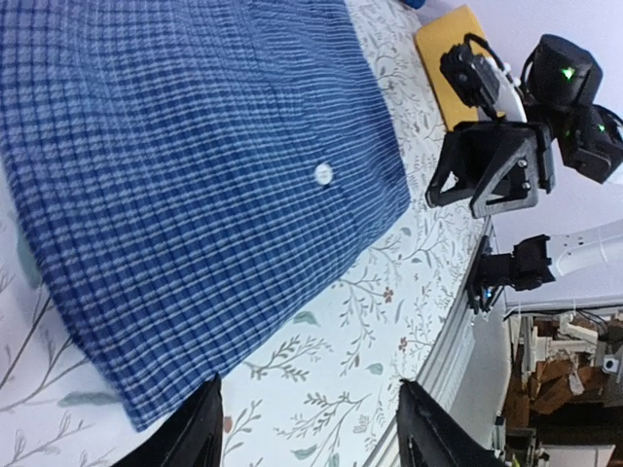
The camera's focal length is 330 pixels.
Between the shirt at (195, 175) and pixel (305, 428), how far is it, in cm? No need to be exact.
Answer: Around 19cm.
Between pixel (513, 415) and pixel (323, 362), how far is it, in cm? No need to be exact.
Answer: Around 408cm.
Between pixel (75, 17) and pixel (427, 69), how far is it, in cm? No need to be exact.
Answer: Around 55cm.
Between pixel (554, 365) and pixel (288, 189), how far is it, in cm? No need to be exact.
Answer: Around 435cm.
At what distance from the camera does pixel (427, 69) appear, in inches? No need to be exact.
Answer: It's 20in away.
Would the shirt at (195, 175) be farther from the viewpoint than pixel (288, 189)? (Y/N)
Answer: N.
